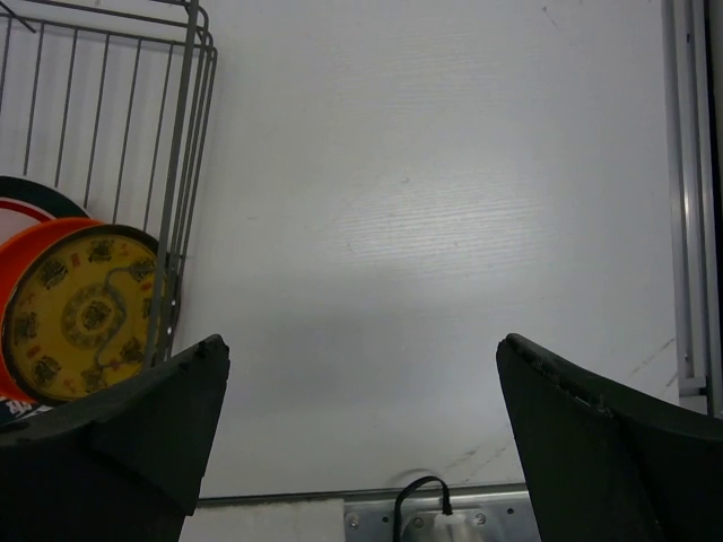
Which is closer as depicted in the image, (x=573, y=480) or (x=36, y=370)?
(x=573, y=480)

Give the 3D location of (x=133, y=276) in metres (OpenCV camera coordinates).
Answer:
(-0.203, 0.002, 0.383)

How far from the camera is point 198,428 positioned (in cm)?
12.0

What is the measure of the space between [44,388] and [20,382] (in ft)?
0.068

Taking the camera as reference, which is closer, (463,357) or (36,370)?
(36,370)

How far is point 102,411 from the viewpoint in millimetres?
83

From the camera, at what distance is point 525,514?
16.01 inches

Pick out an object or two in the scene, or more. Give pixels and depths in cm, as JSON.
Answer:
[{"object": "yellow patterned plate", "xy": [79, 311], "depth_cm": 35.0}]

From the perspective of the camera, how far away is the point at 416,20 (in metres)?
0.411

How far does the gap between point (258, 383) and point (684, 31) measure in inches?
20.38

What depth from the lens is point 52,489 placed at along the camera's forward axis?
0.214 ft

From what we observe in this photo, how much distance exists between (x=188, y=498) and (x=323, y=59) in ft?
1.305

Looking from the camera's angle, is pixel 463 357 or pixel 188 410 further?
pixel 463 357

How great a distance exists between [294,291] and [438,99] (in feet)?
0.741

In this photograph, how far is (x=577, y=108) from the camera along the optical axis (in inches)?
16.12

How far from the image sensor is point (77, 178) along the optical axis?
0.426 meters

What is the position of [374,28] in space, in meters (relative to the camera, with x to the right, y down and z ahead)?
(0.007, -0.229, 0.412)

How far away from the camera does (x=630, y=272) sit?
0.415 metres
